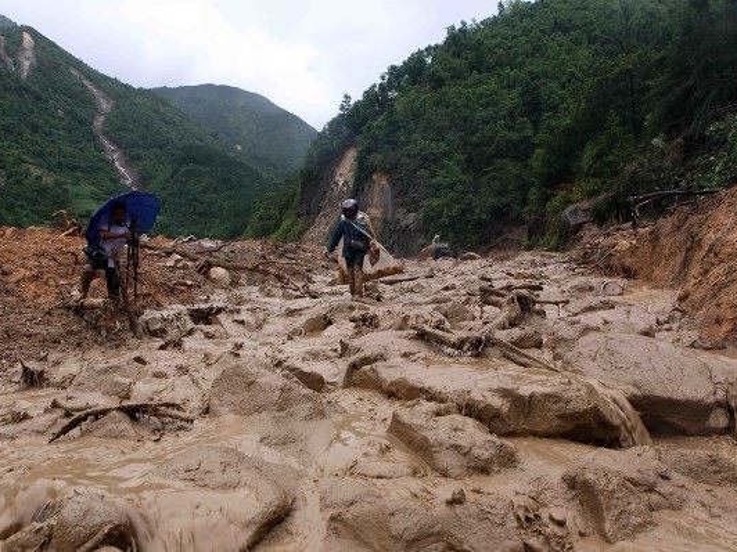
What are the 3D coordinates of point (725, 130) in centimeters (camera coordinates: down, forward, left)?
(-295, 1183, -723)

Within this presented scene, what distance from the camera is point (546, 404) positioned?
3.19 meters

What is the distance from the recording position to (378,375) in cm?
394

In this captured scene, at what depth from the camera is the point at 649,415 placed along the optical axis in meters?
3.54

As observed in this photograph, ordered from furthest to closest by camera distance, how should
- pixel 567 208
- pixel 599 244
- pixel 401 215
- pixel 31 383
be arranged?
pixel 401 215 > pixel 567 208 > pixel 599 244 > pixel 31 383

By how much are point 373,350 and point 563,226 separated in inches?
633

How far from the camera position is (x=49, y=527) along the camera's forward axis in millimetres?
2097

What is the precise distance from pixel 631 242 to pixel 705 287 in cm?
414

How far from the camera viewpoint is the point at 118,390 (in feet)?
12.7

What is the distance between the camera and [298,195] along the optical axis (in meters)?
50.2

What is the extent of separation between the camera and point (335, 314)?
6601 mm

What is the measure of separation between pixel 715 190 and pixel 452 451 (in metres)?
7.46

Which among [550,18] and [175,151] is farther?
[175,151]

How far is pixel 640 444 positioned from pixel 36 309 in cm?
647

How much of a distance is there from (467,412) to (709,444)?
1436mm

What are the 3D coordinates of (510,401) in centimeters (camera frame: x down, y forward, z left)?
(71, 325, -80)

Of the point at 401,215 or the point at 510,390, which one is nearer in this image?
the point at 510,390

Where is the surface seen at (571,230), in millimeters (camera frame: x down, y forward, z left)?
(-1454, 18432, -6452)

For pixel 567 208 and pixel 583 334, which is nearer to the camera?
pixel 583 334

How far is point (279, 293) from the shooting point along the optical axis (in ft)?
33.1

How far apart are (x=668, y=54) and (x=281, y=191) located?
4112 centimetres

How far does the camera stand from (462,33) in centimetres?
4608

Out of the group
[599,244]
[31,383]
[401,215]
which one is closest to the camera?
[31,383]
